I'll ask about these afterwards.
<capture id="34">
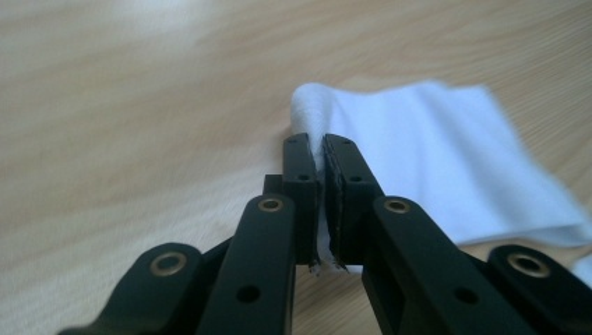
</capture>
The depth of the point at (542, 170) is 16.4 centimetres.
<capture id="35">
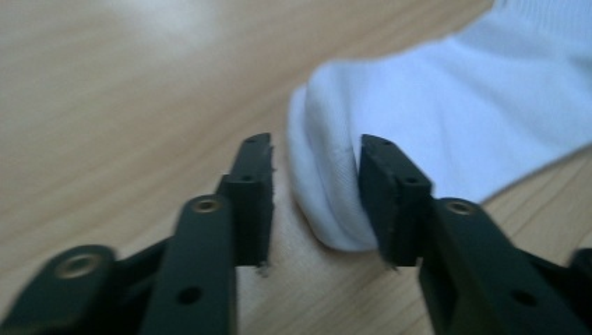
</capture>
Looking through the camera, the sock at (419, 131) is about 13.8 centimetres away.
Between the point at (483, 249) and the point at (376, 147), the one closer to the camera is the point at (483, 249).
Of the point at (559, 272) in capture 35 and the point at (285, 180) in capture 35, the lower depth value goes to the point at (559, 272) in capture 35.
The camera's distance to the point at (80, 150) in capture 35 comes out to 14.2 centimetres.
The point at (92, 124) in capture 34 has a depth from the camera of 12.9 centimetres.
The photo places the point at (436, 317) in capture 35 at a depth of 6.9 centimetres.
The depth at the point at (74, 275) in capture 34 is 10.7 centimetres.
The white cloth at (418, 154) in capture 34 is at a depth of 14.8 centimetres.
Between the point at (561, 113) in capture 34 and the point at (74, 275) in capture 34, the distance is 26.6 centimetres.
